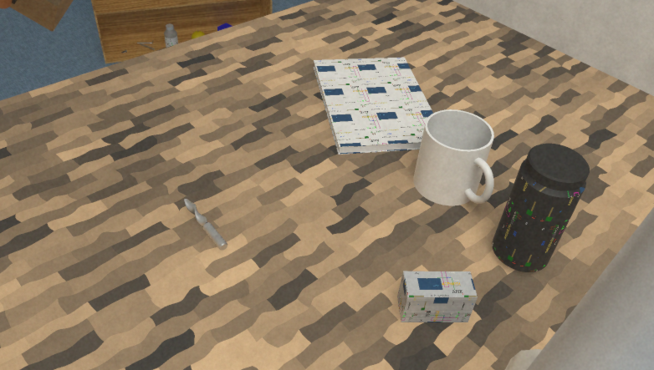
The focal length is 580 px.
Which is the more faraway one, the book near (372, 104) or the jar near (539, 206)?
book
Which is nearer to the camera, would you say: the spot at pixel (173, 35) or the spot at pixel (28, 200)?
spot at pixel (28, 200)
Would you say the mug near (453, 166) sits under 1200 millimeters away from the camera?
Yes.
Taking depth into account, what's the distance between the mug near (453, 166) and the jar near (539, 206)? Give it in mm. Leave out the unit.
134
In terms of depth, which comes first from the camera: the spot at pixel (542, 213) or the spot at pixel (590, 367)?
spot at pixel (590, 367)
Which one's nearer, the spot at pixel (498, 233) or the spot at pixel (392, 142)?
spot at pixel (498, 233)
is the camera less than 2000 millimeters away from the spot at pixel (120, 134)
Yes.
